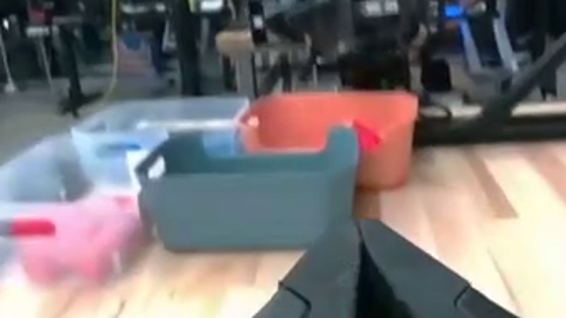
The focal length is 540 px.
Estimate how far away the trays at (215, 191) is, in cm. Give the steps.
Actual span ≈ 19.2 cm
Opposite edges: (140, 195), (356, 186)
Span in the image = sqrt((356 - 140)^2 + (195 - 186)^2) = 216 px
Depth = focal length * actual span / span in the image = 540 * 19.2 / 216 = 48.0 cm
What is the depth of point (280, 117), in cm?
73.4
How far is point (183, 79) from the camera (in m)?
4.155
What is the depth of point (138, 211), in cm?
50.1
